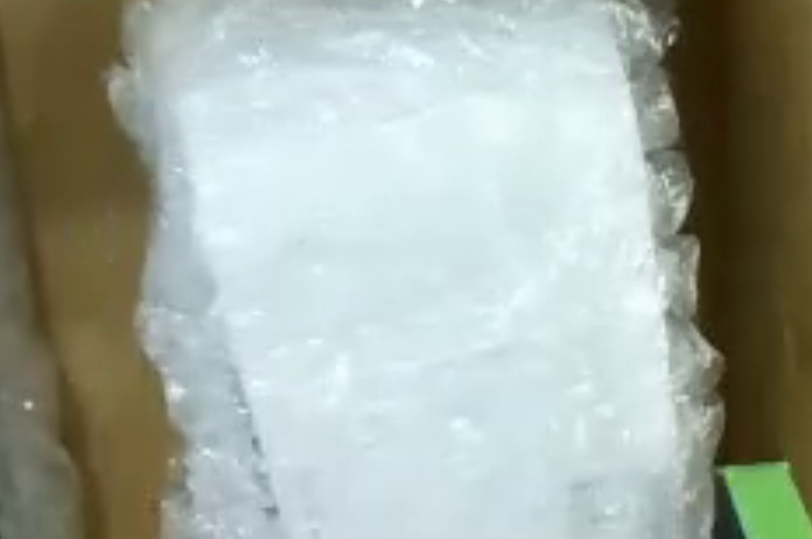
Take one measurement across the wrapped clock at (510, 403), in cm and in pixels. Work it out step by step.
True size ≈ 6.3 cm
Edges: (175, 424), (717, 391)
Size in the image = √((717 - 175)² + (424 - 391)²) = 543 px
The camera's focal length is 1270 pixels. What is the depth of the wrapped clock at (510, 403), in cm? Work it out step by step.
Depth = focal length · true size / size in the image = 1270 · 6.3 / 543 = 14.7 cm
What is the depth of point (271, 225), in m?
0.133
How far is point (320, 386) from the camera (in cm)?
13.8
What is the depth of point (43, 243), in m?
0.217
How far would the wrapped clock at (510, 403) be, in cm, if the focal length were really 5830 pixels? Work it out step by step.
Depth = focal length · true size / size in the image = 5830 · 6.3 / 543 = 67.6 cm
